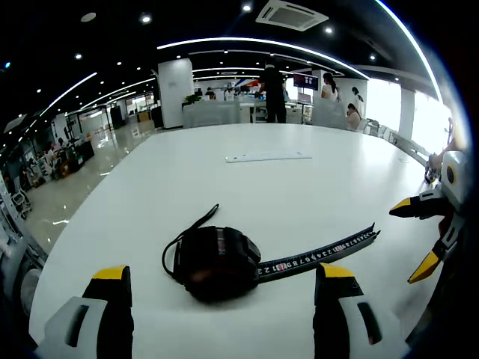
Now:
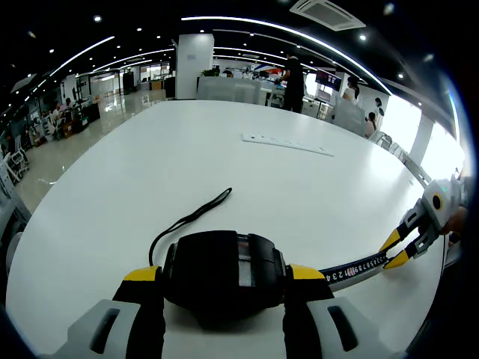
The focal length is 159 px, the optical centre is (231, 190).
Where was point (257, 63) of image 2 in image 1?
[236, 79]
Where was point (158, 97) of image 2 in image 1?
[147, 128]
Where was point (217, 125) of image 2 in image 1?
[204, 151]
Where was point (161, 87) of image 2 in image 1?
[148, 118]
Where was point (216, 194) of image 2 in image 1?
[208, 211]
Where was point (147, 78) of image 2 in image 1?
[134, 110]
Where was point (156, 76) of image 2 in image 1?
[142, 108]
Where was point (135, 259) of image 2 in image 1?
[151, 268]
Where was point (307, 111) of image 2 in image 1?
[291, 118]
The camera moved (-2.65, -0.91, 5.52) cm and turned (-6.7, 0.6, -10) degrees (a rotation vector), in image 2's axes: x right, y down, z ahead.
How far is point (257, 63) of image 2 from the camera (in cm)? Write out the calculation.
Same point in image 1: (236, 79)
Lens distortion: too large to triangulate
Estimated depth ≈ 451.6 cm
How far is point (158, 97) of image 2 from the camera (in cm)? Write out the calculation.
Same point in image 1: (147, 128)
Lens distortion: too large to triangulate
Estimated depth ≈ 388.2 cm
